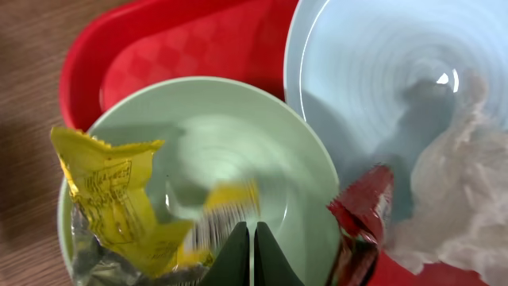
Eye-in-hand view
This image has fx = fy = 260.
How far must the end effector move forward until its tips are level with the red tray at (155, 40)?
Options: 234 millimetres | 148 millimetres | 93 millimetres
93 millimetres
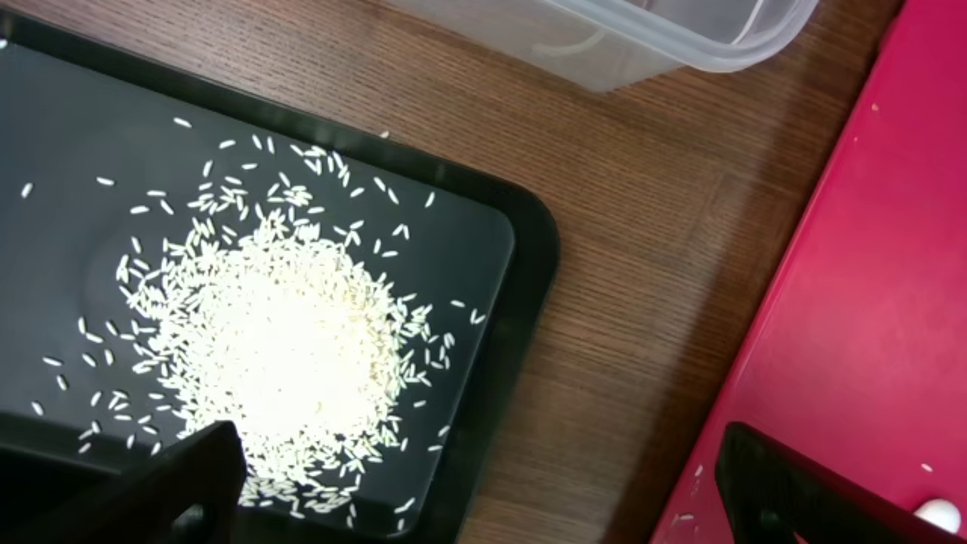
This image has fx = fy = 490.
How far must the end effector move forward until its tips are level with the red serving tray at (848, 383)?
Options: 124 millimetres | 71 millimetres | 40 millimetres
124 millimetres
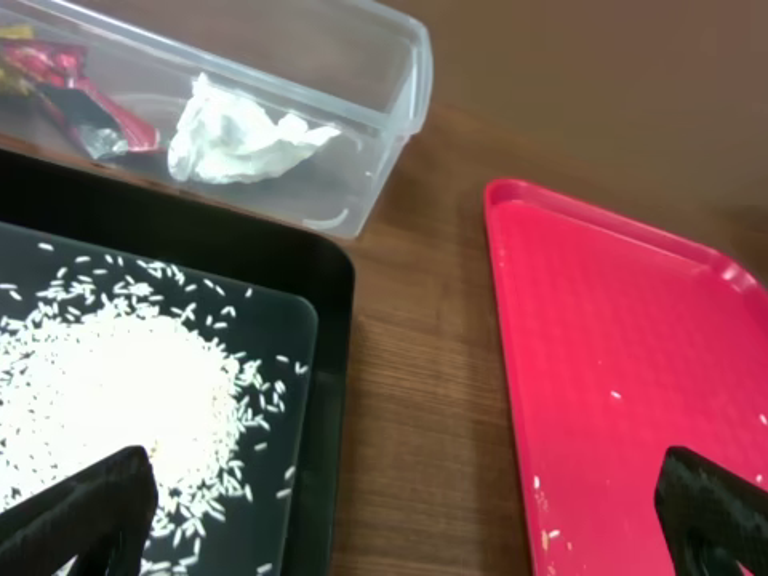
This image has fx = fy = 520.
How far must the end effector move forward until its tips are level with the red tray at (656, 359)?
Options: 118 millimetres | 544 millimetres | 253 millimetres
253 millimetres
